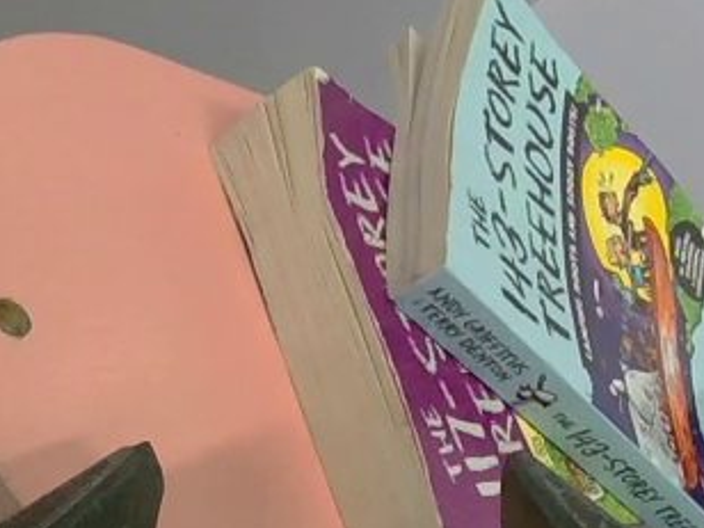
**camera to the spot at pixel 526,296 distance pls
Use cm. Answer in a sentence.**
The spot at pixel 526,296 sits 24.4 cm from the camera.

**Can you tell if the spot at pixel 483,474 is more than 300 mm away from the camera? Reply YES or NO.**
NO

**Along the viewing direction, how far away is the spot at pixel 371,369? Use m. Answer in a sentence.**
The distance between the lens and the spot at pixel 371,369 is 0.208 m.

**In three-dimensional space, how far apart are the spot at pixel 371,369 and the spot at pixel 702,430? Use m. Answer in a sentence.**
The spot at pixel 371,369 and the spot at pixel 702,430 sit about 0.162 m from each other.

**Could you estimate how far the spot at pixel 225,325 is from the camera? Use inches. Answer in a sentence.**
In this image, the depth of the spot at pixel 225,325 is roughly 8.4 in.

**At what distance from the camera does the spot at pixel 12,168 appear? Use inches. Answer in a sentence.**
Measured from the camera, the spot at pixel 12,168 is 7.4 in away.

